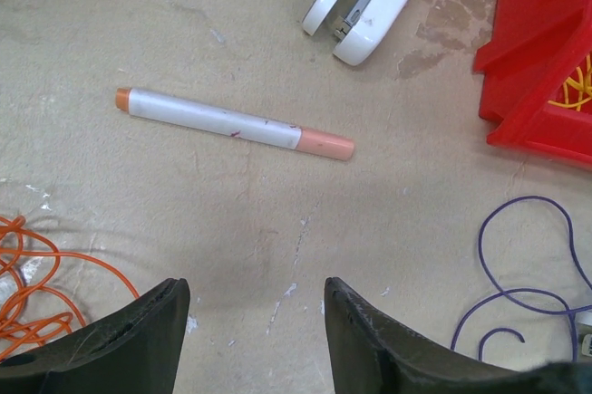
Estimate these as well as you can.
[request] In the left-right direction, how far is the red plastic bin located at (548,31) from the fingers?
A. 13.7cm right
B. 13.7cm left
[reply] A
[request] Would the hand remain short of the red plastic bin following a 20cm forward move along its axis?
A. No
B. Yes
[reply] A
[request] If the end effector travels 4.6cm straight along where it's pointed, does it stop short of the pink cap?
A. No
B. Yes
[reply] B
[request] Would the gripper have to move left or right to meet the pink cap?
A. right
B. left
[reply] A
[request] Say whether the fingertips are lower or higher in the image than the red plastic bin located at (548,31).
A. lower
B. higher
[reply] A
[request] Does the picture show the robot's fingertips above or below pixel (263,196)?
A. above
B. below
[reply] B
